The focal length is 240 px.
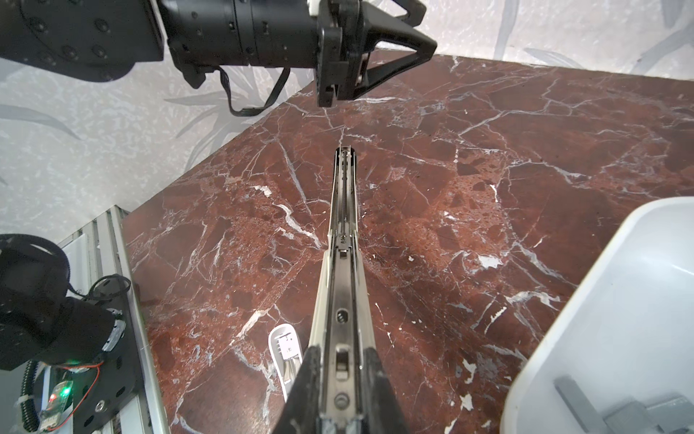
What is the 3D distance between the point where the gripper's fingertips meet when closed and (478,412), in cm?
17.2

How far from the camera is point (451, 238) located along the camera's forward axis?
280mm

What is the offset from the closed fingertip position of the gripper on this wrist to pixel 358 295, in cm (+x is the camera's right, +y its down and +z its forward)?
(1.0, -2.0, 0.9)

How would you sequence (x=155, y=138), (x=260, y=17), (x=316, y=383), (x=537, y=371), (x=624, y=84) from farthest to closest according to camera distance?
(x=155, y=138), (x=624, y=84), (x=260, y=17), (x=537, y=371), (x=316, y=383)

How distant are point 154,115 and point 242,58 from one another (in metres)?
0.453

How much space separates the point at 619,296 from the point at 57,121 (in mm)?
793

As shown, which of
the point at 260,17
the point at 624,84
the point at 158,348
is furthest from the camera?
the point at 624,84

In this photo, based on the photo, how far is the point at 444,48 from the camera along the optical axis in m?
0.559

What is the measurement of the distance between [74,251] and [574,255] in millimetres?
772

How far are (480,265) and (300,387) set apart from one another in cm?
24.3

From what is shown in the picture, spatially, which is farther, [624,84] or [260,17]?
[624,84]

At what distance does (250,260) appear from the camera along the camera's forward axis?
341 millimetres

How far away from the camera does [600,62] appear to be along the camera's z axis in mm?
394

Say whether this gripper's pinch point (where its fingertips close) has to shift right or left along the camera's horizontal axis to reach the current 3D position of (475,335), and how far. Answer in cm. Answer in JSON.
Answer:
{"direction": "right", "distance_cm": 12.4}

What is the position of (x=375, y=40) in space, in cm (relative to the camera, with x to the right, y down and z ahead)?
(2.7, -12.1, 17.7)

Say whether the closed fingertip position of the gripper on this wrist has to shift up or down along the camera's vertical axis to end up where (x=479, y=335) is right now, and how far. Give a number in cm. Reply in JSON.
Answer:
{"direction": "down", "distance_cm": 4.7}

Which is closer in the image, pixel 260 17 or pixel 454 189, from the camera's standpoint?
pixel 260 17

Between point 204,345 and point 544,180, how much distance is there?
441 mm

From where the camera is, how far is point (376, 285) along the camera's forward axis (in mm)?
271

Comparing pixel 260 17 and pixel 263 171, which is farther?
pixel 263 171

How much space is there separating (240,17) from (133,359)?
35.6 cm

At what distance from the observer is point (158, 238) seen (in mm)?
424

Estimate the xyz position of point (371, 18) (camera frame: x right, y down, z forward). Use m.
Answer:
(0.023, -0.128, 0.167)

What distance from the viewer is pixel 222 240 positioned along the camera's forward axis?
379 millimetres

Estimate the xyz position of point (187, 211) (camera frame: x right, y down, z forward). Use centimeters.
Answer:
(-27.5, -1.3, 44.7)

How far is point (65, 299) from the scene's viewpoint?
275mm

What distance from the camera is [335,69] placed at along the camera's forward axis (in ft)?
0.596
